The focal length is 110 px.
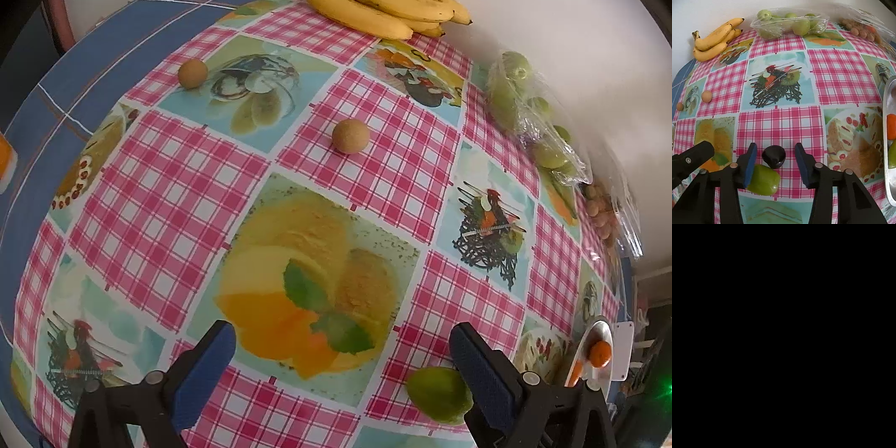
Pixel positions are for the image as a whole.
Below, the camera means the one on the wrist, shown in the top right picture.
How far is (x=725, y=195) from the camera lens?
0.041 m

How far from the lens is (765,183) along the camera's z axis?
0.089 m

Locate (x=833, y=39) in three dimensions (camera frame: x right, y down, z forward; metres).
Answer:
(0.126, -0.180, 0.193)

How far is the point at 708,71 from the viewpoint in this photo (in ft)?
0.744

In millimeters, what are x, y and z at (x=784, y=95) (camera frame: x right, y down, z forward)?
(1, -25, 157)

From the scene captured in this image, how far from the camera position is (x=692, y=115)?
0.183 m

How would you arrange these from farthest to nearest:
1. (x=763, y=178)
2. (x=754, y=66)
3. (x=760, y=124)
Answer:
1. (x=754, y=66)
2. (x=760, y=124)
3. (x=763, y=178)

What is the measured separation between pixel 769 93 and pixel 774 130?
0.193 feet

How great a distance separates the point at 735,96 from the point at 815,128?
0.472 feet

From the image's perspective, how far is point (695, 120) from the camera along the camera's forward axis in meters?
0.176

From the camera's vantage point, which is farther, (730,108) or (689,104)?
(689,104)

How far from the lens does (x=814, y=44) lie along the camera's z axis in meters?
0.188

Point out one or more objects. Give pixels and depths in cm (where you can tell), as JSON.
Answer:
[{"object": "dark plum", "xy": [774, 156], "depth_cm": 10.8}, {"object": "silver plate", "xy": [885, 110]}, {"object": "green mango", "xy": [764, 179], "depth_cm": 9.0}]

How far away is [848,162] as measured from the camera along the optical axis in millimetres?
108

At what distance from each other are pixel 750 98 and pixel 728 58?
162 mm

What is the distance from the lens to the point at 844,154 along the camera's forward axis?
0.371ft

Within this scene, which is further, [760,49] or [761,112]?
[760,49]

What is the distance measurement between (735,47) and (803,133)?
302 mm
